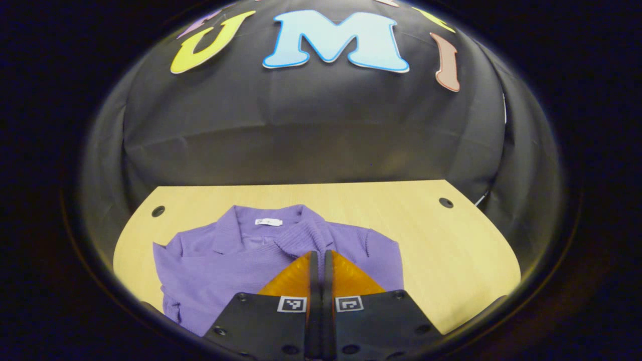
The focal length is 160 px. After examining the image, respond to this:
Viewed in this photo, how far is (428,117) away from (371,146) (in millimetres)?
236

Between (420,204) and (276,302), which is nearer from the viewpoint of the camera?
(276,302)

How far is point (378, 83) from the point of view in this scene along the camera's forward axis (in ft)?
1.09

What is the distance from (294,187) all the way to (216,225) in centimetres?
24.6

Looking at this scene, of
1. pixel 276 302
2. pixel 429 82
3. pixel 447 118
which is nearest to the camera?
pixel 276 302

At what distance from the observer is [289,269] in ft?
0.35

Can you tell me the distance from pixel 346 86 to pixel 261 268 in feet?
1.58

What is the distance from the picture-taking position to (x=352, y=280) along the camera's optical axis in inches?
3.61

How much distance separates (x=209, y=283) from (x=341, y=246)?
25.0 cm

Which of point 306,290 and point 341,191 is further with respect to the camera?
point 341,191

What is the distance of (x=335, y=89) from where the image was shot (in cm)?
33.9

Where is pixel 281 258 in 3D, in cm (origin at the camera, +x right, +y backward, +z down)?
(-6.5, -23.6, 14.3)

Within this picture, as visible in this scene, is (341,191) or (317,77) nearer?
(317,77)

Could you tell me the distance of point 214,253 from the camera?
22.7 centimetres

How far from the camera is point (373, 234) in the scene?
0.936 feet

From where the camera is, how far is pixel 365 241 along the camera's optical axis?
0.27 m

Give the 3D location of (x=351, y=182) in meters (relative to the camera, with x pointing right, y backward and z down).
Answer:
(0.096, -0.492, -0.005)

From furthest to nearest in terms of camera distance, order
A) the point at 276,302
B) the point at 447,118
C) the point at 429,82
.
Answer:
the point at 447,118, the point at 429,82, the point at 276,302

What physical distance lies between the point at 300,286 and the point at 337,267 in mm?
37

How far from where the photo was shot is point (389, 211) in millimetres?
371

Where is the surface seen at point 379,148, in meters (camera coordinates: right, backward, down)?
(0.173, -0.438, -0.117)

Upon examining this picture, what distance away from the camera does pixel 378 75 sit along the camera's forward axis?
1.036ft

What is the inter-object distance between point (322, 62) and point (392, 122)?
0.879 ft
